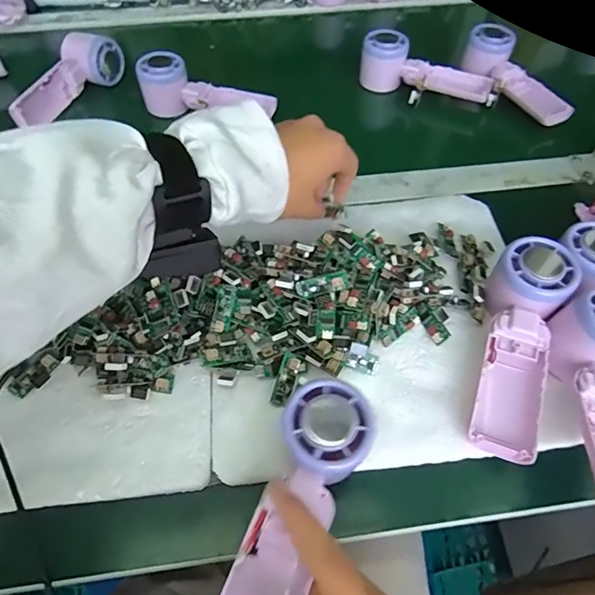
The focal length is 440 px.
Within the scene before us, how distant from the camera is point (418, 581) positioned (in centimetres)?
39.7

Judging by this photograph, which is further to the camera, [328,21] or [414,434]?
[328,21]

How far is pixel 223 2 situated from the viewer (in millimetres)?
692

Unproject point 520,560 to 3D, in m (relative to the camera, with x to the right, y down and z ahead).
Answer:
(0.355, 0.417, 0.702)

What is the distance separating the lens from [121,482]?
0.965ft

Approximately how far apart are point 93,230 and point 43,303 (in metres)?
0.05

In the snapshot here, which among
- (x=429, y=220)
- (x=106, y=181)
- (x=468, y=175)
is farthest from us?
(x=468, y=175)

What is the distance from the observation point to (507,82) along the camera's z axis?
0.54 m

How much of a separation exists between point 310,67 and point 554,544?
3.096 feet

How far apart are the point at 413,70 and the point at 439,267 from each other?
11.67 inches

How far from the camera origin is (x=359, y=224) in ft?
1.43

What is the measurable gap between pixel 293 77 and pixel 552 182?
2.051 ft

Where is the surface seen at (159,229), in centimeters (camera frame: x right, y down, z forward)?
(-8.1, -4.0, 25.9)

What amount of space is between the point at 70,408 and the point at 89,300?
122 mm

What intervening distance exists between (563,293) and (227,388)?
0.26 m

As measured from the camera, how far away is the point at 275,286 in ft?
1.12

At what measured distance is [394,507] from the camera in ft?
1.02

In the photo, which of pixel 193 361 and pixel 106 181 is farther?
pixel 193 361

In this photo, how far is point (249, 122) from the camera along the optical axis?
0.912 feet

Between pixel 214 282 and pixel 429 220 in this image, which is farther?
pixel 429 220

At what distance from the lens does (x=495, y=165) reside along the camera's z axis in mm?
481

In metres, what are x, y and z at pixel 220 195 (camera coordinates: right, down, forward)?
(-0.045, -0.061, 0.261)

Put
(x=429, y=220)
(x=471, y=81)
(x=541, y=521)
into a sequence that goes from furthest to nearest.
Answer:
1. (x=541, y=521)
2. (x=471, y=81)
3. (x=429, y=220)
